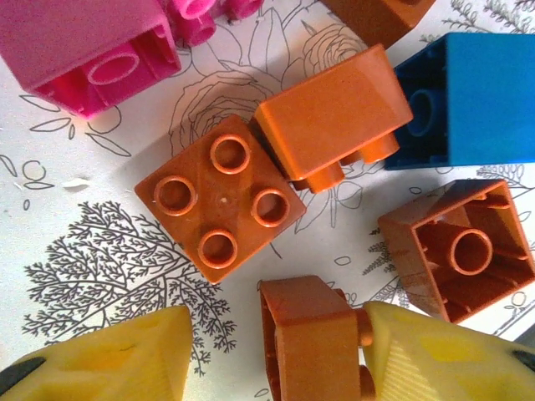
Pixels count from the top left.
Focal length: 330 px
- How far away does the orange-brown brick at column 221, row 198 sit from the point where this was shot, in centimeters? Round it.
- 8 cm
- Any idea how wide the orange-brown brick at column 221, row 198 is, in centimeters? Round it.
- 3 cm
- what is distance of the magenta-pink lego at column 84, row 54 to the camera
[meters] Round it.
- 0.06 m
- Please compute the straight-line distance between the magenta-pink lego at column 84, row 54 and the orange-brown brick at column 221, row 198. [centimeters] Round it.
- 4 cm
